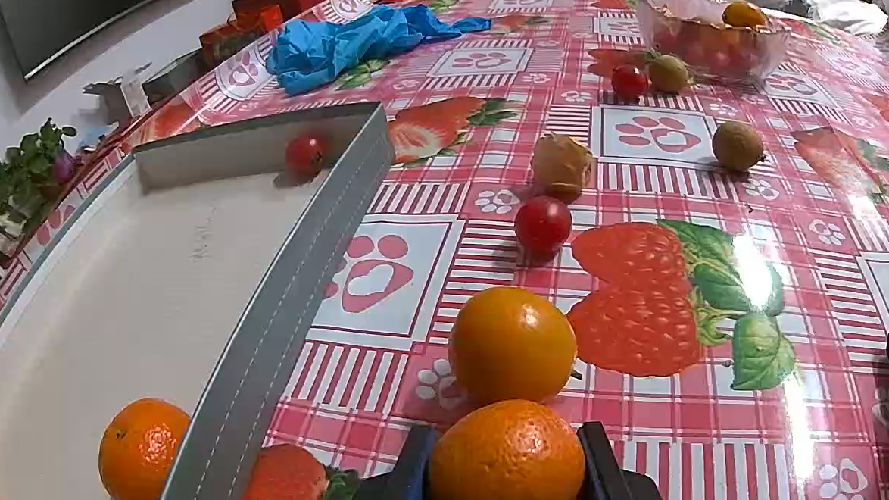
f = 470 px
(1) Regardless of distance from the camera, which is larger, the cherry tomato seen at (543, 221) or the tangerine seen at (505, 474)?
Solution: The tangerine
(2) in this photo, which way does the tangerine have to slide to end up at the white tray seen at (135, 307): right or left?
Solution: Left
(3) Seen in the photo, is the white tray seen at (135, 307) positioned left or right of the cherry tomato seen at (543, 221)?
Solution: Left
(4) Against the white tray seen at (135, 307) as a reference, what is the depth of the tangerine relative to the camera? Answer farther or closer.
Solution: Closer
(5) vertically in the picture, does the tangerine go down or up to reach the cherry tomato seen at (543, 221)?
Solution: Up
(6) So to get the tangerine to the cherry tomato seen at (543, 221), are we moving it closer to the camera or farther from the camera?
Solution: Farther
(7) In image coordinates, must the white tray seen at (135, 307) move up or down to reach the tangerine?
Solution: Down
